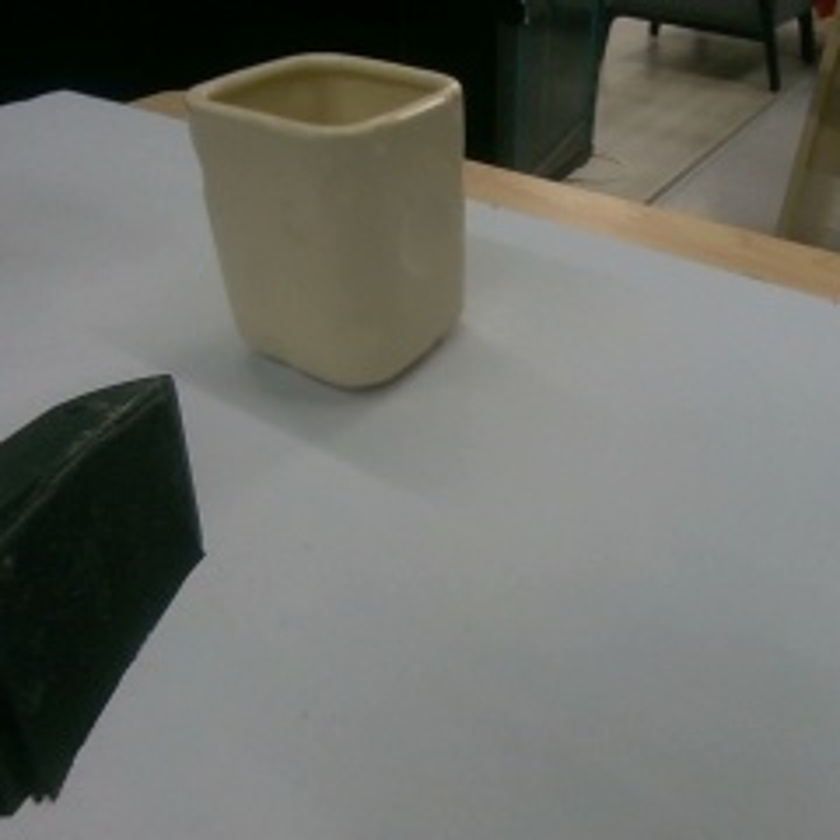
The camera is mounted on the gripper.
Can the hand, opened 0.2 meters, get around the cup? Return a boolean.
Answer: true
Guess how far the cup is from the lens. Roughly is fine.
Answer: 0.24 meters
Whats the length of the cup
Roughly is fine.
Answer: 0.14 meters
